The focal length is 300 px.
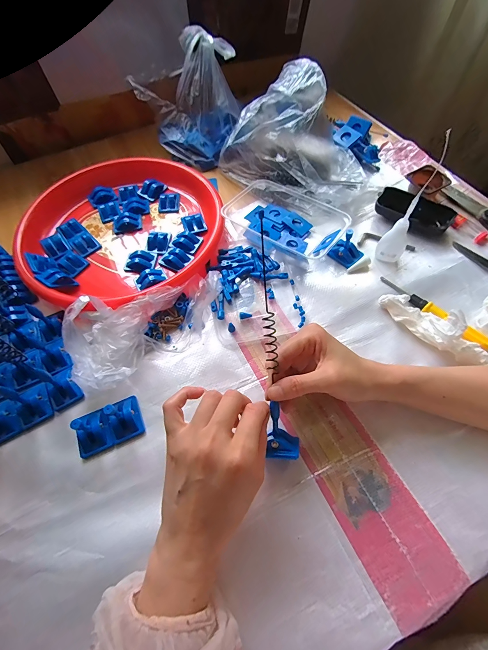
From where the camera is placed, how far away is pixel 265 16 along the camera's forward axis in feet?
1.934

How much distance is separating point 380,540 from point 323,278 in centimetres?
30.0

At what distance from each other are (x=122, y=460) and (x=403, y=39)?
1.198m

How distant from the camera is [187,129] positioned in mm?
533

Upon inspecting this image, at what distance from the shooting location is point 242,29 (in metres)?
0.601

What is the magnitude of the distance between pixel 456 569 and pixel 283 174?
1.705 ft

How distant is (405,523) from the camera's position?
10.75 inches

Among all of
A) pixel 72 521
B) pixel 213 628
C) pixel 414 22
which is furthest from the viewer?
pixel 414 22

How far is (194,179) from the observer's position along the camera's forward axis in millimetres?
491

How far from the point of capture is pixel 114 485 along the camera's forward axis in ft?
0.987

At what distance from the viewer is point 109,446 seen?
316 mm

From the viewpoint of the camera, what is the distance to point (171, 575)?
21.4cm

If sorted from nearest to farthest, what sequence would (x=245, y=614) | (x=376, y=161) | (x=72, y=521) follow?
1. (x=245, y=614)
2. (x=72, y=521)
3. (x=376, y=161)

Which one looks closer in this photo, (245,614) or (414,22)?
(245,614)

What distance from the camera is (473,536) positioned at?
26.8 cm

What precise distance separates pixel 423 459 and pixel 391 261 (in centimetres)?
25.8

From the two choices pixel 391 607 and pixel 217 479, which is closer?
pixel 217 479

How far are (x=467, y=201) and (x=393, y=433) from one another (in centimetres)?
40.2

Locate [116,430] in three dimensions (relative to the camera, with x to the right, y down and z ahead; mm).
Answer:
(-137, 113, 319)

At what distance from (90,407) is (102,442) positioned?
0.048 m

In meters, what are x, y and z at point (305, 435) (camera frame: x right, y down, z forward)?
(0.065, 0.117, 0.316)

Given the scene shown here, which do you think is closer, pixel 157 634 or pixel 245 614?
pixel 157 634

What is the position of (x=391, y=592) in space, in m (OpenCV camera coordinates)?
(0.124, 0.226, 0.252)
